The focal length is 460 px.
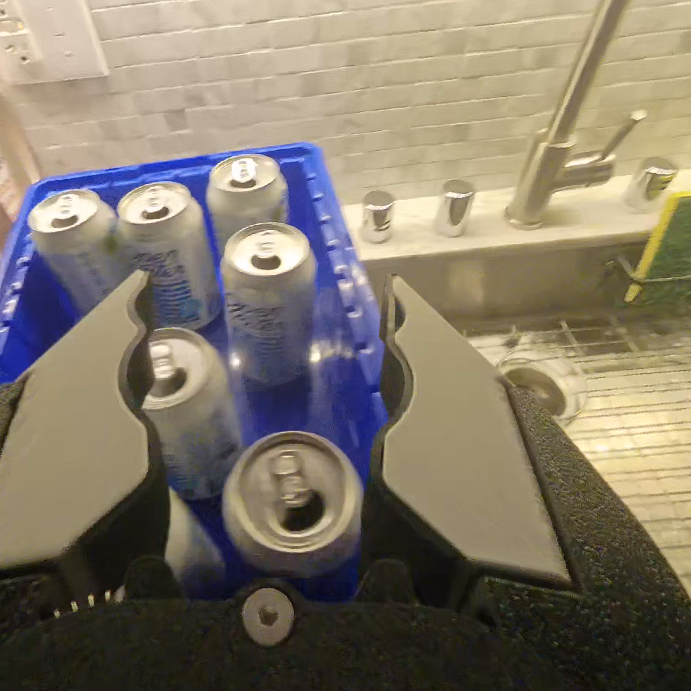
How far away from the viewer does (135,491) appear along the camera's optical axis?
0.07 metres

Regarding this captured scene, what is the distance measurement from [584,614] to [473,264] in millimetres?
630

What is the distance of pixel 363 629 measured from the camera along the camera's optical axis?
2.10 inches

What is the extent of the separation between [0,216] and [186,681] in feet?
1.62

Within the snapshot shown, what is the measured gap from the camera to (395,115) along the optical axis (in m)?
0.59

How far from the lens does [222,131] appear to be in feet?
1.81

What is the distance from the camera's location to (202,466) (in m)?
0.28

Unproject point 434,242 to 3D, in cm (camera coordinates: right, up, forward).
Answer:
(11.2, 14.4, 64.0)

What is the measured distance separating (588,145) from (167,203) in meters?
0.61

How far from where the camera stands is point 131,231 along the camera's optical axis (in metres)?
0.31

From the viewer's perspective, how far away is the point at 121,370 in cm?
8.8

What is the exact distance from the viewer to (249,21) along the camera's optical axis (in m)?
0.46

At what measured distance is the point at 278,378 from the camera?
1.210ft

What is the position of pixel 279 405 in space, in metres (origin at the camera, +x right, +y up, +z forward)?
(-0.058, -0.047, 0.371)

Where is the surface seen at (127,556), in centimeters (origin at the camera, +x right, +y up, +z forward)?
(-3.3, -3.1, 6.5)

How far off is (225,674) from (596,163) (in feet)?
2.29
